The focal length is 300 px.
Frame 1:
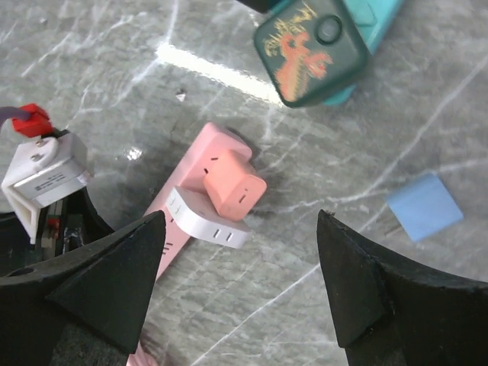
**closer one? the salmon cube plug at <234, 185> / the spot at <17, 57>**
The salmon cube plug at <234, 185>

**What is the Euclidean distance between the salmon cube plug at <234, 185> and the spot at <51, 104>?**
25.0 cm

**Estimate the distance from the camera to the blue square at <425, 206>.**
23.4 cm

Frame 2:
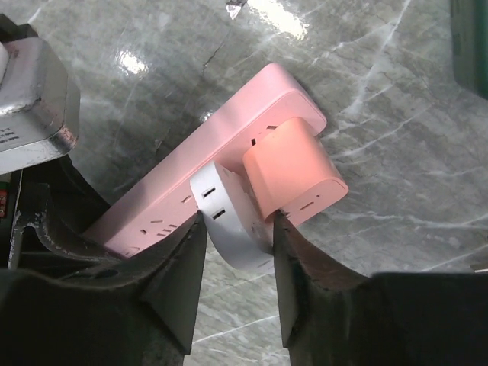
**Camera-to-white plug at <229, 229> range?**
13.3 cm

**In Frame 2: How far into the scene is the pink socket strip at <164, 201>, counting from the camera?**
18.1 cm

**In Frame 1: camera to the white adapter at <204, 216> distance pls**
21.4 cm

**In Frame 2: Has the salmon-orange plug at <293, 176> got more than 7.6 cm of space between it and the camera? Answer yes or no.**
Yes

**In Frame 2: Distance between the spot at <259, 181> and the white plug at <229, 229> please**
3.7 cm

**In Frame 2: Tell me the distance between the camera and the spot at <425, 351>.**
2.9 cm

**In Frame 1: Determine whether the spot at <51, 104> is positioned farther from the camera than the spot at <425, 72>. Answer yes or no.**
Yes

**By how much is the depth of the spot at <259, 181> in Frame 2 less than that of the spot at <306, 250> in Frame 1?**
13.0 cm

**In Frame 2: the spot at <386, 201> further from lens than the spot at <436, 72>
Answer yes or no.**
Yes

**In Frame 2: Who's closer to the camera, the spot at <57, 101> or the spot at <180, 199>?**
The spot at <57, 101>

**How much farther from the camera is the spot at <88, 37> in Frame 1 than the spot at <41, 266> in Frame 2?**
13.7 cm

